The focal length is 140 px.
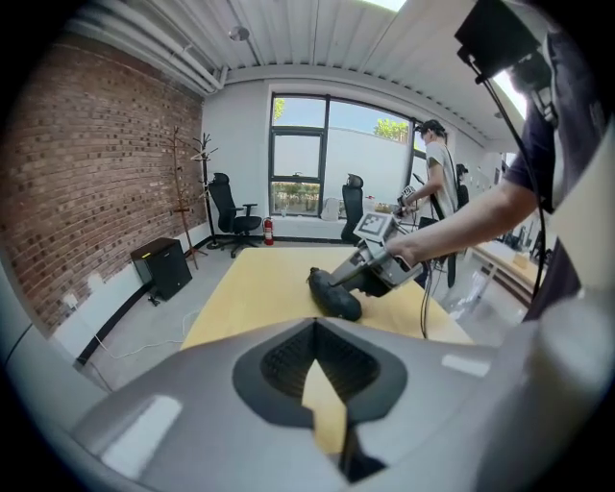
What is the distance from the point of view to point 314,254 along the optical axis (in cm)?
57.5

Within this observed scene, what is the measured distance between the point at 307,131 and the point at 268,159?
2.536 ft

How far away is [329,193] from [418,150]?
197.3 centimetres

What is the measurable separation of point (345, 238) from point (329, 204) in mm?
906

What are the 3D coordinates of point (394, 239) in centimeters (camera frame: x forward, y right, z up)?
(25.2, 15.7, 1.0)

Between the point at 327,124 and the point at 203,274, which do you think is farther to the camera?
the point at 327,124

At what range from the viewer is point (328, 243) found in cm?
253.1

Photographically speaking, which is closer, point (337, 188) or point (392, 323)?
point (392, 323)

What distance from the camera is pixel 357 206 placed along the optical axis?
1.640 m

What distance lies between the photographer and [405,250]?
0.774 ft

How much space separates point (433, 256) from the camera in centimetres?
20.9

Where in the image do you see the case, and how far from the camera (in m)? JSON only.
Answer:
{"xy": [335, 293], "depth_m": 0.288}

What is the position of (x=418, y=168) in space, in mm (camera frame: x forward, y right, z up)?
(2213, 2045, 1463)

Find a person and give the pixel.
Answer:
(442, 184)

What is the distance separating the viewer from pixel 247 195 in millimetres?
2131

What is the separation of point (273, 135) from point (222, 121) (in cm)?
84.7

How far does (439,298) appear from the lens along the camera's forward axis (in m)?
1.138

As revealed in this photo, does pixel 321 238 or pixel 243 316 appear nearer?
pixel 243 316

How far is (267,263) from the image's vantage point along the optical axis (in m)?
0.488
